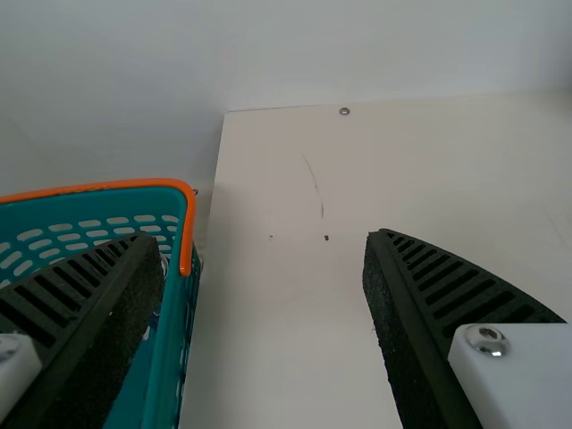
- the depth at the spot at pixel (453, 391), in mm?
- approx. 64mm
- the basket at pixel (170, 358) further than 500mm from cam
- no
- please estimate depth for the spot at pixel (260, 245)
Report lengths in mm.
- approx. 363mm
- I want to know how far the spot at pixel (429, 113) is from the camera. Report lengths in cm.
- approx. 46.7cm
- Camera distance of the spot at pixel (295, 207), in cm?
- approx. 38.9cm
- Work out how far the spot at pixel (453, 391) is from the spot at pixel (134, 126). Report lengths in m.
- approx. 0.546m
